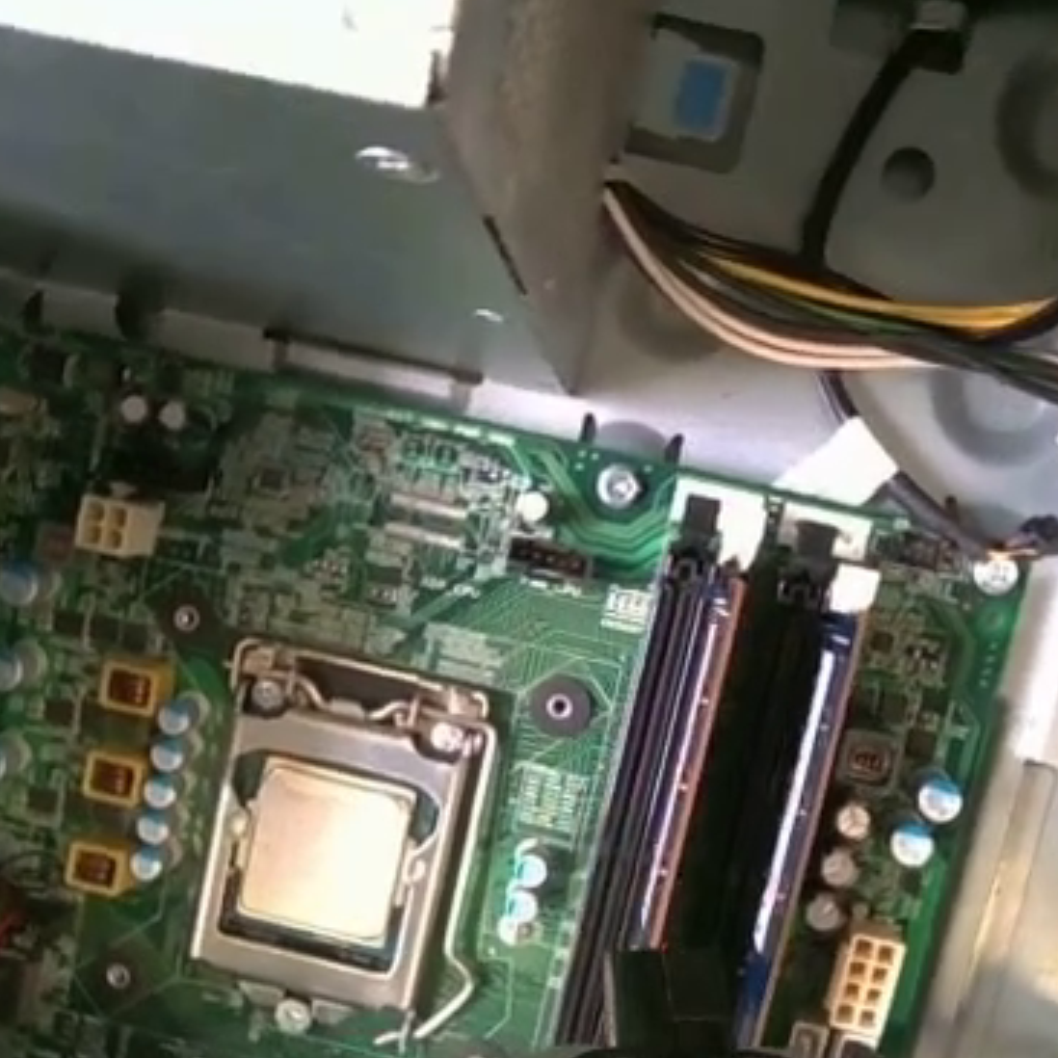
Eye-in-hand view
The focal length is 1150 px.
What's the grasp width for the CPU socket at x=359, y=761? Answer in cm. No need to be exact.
5 centimeters
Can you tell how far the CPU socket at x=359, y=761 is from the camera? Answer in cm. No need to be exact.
22 centimeters
